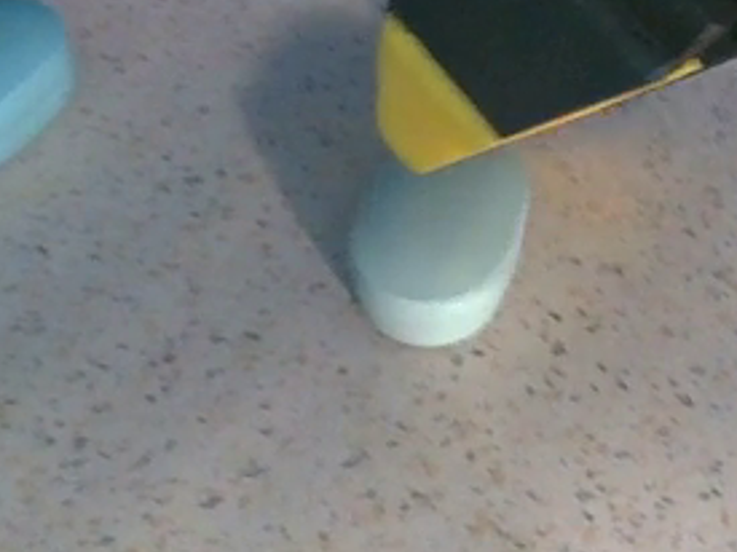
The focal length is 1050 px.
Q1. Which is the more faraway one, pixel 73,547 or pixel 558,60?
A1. pixel 73,547

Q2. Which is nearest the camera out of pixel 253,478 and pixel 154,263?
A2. pixel 253,478

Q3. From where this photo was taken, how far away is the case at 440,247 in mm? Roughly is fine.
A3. 260

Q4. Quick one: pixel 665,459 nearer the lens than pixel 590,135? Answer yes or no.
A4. Yes.

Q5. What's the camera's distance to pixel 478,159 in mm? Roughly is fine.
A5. 279

